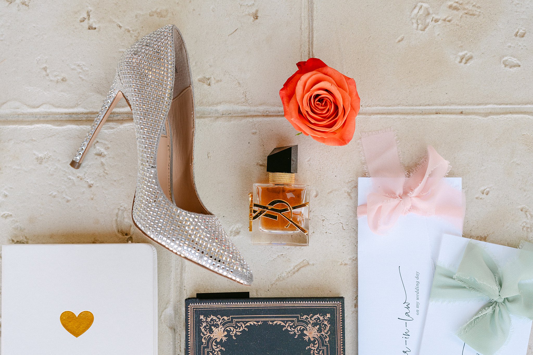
**Could you estimate how far the gold heart on notebook at 76,322 is from the camera? Measure in m. Answer in JSON.**
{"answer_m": 0.34}

**will need to grip the perfume bottle at 280,202, how wide is it
Measure in m. Answer in JSON.**
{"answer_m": 0.05}

**What's the depth to the pink silk ribbon bow at 405,186? Measure in m. Answer in JSON.**
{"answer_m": 0.36}

**The gold heart on notebook at 76,322 — real length? Measure in m. Answer in JSON.**
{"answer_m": 0.03}

**What's the grasp width for the pink silk ribbon bow at 405,186? Measure in m. Answer in JSON.**
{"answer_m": 0.10}

**Along whichever side is longest, how long is the perfume bottle at 280,202? Measure in m. Answer in JSON.**
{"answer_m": 0.09}

**open gripper how much for the black perfume cap at 283,159? Measure in m. Answer in JSON.**
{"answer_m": 0.03}

